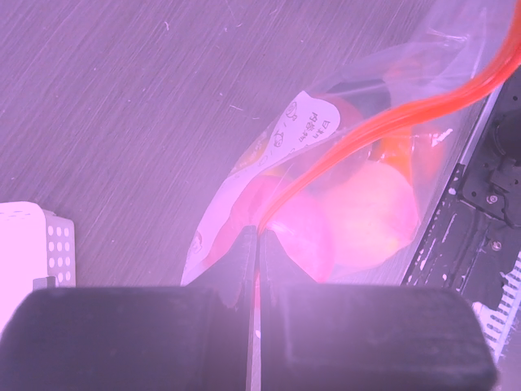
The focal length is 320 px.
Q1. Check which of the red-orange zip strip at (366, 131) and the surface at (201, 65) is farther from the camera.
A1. the surface at (201, 65)

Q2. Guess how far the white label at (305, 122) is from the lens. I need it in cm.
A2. approximately 17.1 centimeters

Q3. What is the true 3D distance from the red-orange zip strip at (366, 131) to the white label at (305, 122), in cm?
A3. approximately 5.3 centimeters

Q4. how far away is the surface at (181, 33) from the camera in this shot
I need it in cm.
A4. approximately 39.2 centimeters

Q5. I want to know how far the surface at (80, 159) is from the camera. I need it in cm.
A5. approximately 35.9 centimeters

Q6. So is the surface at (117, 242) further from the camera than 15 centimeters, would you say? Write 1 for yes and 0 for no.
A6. 1

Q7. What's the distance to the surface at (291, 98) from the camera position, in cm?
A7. approximately 38.8 centimeters

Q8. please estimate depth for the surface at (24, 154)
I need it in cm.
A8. approximately 35.6 centimeters

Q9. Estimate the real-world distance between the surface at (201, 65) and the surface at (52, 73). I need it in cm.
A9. approximately 17.5 centimeters

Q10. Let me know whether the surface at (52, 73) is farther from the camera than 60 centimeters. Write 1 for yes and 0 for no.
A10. 0

